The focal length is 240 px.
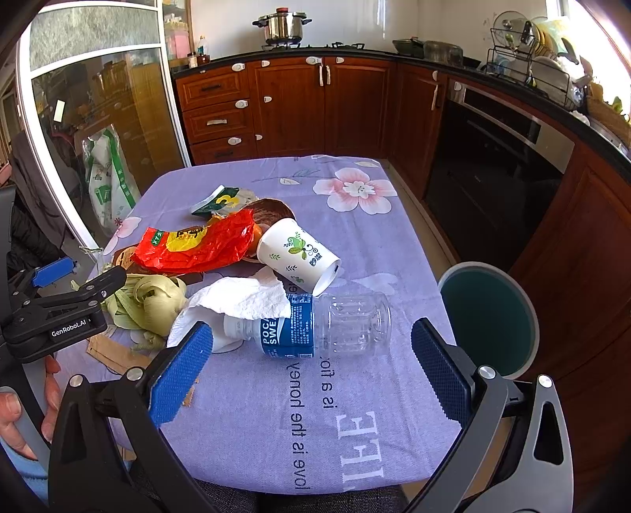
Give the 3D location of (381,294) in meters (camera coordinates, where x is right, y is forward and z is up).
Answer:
(0.084, 0.289, -0.049)

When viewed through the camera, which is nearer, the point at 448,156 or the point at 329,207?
the point at 329,207

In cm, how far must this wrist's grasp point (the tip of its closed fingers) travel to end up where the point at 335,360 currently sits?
13.0

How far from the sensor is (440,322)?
257 mm

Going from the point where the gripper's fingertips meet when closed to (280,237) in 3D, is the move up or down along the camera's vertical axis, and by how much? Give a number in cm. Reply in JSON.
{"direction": "up", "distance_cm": 5.5}

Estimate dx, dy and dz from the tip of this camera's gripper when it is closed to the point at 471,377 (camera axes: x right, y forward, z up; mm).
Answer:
(54, -66, -6)

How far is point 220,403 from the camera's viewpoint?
0.198 meters

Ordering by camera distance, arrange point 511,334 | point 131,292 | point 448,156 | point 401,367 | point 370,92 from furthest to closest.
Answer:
point 370,92 → point 448,156 → point 511,334 → point 131,292 → point 401,367

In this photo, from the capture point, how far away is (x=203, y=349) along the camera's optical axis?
0.098 m

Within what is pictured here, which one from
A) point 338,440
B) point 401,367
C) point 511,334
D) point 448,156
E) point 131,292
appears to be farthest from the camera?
point 448,156

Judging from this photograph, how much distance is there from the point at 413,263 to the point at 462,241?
0.643 m

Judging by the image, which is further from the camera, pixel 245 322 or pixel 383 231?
pixel 383 231

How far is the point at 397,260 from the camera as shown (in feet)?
1.071

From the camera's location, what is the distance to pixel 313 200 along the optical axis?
16.74 inches

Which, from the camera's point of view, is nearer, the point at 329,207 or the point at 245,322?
the point at 245,322

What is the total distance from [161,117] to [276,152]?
720 mm

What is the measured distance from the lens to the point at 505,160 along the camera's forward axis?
493mm

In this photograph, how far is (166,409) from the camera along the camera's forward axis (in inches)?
2.37

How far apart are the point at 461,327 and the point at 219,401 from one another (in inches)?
20.90

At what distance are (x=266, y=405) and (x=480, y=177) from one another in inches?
33.06

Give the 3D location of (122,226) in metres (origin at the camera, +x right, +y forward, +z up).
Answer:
(-0.411, 0.400, 0.059)

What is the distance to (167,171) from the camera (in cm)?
107.0

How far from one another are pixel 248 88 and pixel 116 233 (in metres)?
1.070

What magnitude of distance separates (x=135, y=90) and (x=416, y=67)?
4.198ft

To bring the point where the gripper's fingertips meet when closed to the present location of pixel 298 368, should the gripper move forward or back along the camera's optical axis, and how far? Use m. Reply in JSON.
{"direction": "forward", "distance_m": 0.099}

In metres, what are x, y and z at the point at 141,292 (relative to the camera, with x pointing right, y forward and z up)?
(-0.204, 0.234, -0.046)

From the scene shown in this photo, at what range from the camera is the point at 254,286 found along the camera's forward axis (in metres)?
0.240
